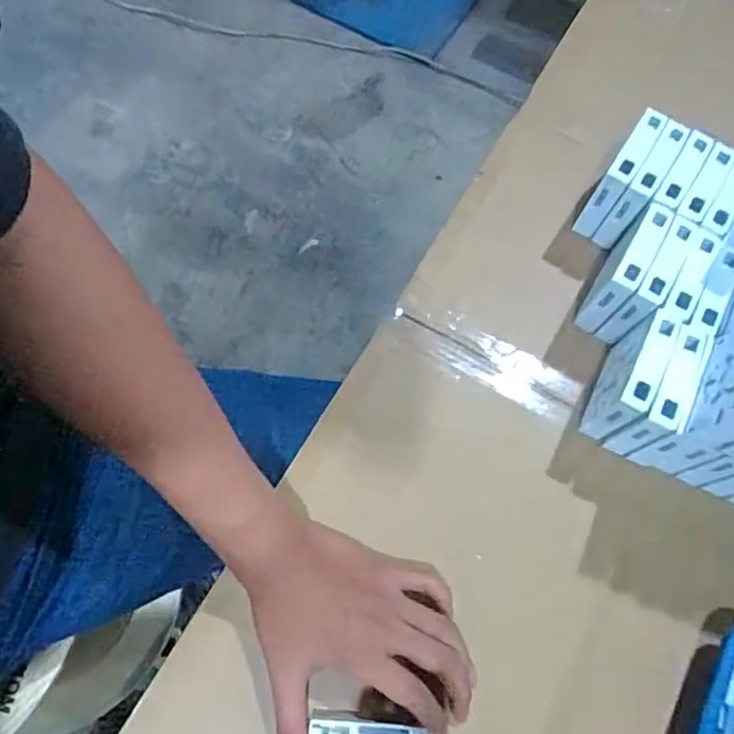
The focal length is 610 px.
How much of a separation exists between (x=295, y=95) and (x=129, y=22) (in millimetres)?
462

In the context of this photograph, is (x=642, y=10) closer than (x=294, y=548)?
No

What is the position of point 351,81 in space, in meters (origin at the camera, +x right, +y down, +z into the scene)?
(-0.041, -0.756, 1.601)

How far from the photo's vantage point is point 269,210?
146.3cm

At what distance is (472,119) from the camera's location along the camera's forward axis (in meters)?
1.592

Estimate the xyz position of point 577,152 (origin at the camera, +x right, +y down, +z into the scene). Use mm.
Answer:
(222, -226, 638)

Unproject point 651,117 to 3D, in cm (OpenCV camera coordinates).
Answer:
(25.3, -22.2, 53.8)

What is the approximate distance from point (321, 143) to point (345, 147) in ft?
0.201

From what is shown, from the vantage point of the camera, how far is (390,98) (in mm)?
1628

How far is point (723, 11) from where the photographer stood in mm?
686

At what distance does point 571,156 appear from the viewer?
64.1 cm

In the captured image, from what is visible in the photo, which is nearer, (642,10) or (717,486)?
(717,486)

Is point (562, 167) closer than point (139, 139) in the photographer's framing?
Yes

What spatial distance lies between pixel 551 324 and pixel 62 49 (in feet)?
5.030

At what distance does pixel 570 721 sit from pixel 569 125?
55.6 centimetres

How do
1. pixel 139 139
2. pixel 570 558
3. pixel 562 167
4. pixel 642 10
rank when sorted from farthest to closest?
1. pixel 139 139
2. pixel 642 10
3. pixel 562 167
4. pixel 570 558

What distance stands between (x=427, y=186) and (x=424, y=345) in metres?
1.100

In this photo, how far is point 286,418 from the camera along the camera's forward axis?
53.8cm

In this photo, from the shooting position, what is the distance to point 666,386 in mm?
443

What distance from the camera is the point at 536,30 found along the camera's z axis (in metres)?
1.596

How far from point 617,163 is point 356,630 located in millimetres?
429

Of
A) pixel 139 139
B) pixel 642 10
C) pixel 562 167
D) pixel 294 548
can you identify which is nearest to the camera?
pixel 294 548

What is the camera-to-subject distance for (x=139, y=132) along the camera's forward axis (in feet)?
4.862
